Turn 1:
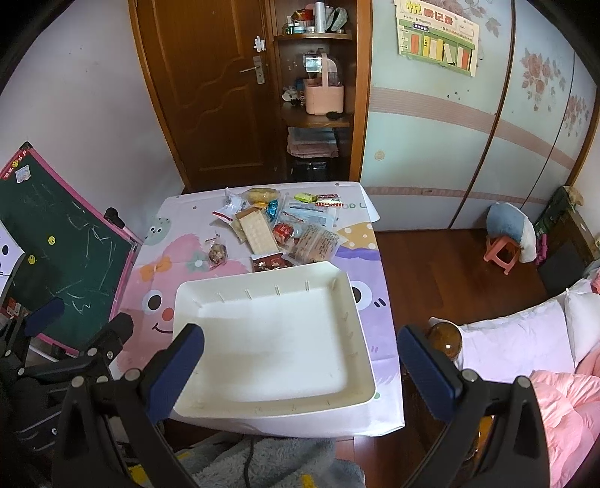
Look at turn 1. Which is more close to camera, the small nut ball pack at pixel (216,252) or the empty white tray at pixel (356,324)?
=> The empty white tray.
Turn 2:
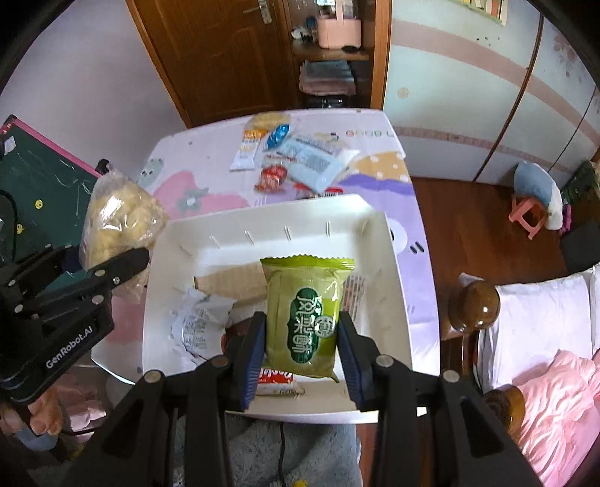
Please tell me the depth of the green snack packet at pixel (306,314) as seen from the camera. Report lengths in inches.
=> ~4.3 inches.
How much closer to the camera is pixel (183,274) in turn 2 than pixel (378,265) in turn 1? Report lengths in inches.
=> 6.0 inches.
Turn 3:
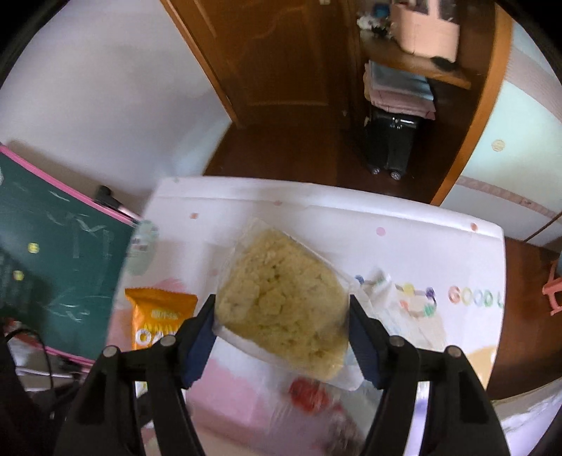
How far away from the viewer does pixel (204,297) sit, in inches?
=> ~11.4 inches.
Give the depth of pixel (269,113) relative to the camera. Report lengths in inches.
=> ~48.7 inches.
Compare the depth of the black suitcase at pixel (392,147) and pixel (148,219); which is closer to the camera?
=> Pixel (148,219).
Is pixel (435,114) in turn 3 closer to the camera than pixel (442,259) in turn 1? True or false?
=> True.
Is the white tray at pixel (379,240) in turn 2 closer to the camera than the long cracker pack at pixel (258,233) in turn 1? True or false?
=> True.
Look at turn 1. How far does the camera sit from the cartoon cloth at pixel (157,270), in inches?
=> ~20.7 inches.
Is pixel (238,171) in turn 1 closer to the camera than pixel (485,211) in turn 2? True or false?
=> False.
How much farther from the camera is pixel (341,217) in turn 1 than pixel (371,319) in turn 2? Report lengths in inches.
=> 11.5 inches.
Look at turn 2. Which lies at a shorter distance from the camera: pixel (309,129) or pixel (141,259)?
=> Pixel (141,259).
